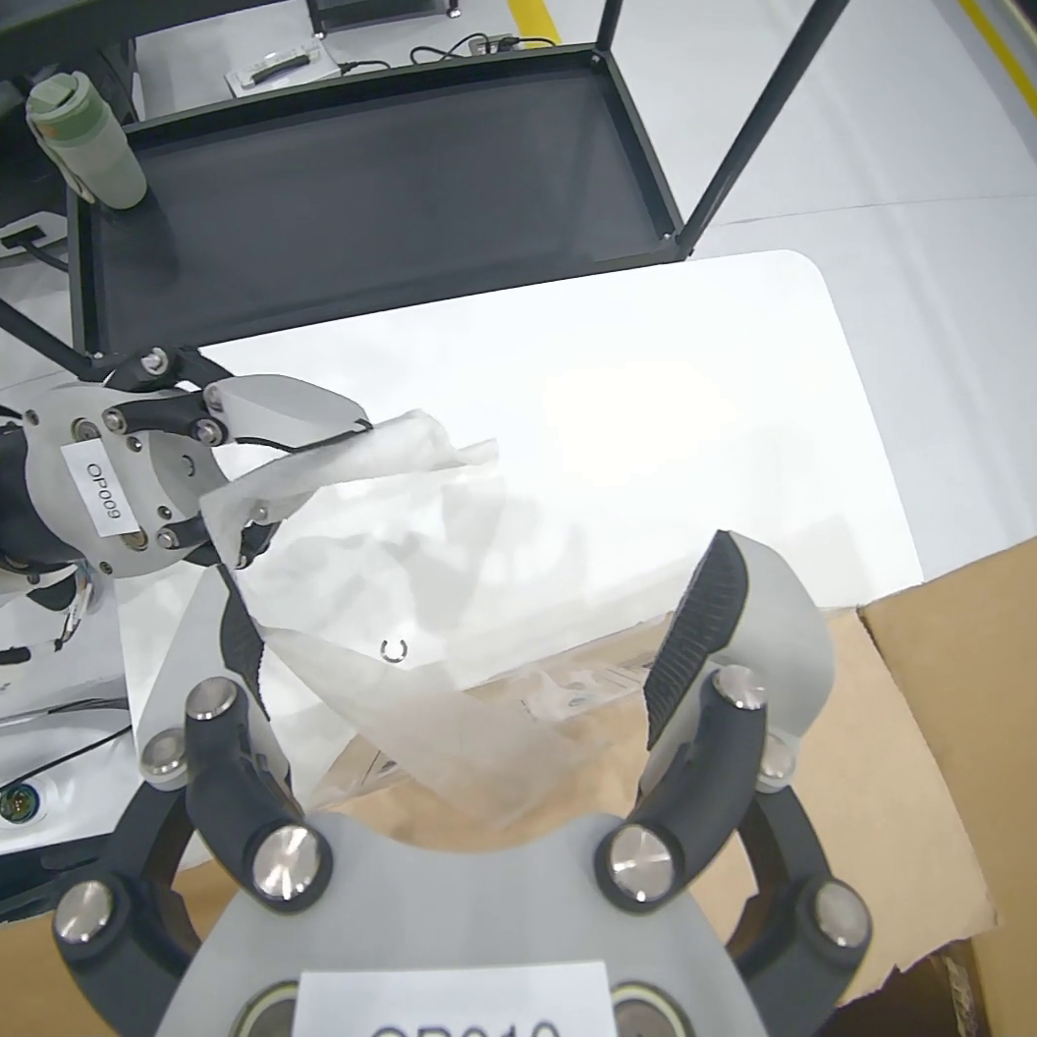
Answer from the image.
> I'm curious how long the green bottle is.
That's around 154 millimetres.
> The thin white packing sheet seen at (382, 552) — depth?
Depth: 342 millimetres.
